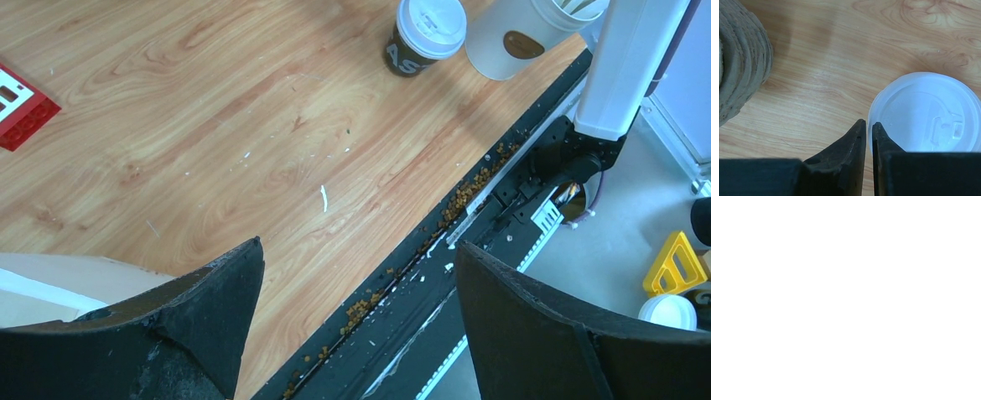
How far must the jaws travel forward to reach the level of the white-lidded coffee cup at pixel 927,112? 0.011 m.
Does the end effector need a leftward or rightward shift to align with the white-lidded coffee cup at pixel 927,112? Right.
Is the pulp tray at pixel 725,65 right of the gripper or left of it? Left.
